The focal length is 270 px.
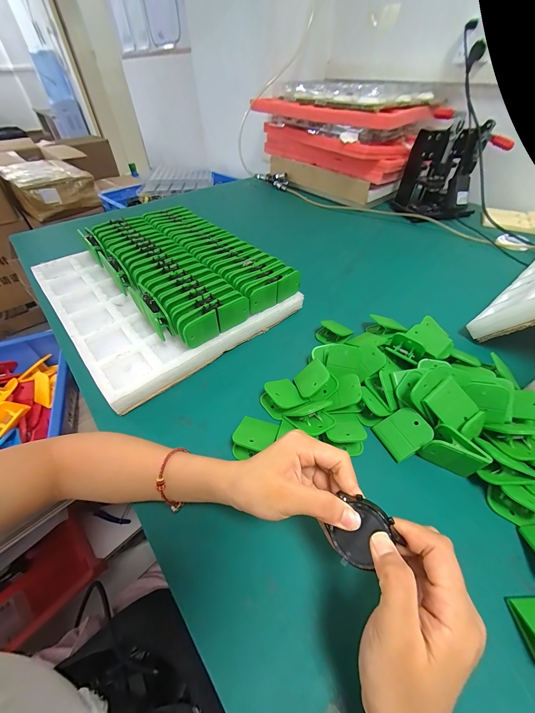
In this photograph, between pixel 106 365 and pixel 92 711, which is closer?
pixel 92 711

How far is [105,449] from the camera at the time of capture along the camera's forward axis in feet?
0.86

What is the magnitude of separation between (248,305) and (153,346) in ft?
0.53

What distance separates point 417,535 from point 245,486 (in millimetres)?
125

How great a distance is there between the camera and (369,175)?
0.76 metres

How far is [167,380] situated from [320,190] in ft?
2.81

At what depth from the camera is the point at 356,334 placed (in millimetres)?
457

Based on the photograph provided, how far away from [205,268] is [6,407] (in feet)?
1.20

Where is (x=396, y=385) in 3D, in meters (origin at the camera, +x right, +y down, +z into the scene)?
(0.166, 0.037, 0.341)

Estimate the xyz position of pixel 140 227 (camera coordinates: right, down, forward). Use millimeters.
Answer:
(-267, -272, 559)

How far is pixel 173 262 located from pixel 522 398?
55.8 centimetres

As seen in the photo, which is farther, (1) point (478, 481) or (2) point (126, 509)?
(2) point (126, 509)

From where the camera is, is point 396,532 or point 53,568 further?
point 53,568

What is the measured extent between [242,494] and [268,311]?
0.31 meters

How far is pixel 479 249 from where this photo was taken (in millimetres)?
665

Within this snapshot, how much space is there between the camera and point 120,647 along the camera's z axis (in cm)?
29.3

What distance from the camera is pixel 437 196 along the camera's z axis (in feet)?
2.64

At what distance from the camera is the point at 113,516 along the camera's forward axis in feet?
1.97

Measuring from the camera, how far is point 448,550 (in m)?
0.17

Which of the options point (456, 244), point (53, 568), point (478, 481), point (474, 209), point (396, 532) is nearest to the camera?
point (396, 532)

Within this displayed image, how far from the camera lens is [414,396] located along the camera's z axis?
1.029 ft

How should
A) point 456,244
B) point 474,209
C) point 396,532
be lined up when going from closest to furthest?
point 396,532 → point 456,244 → point 474,209

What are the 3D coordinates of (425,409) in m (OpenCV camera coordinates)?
(0.185, 0.062, 0.312)
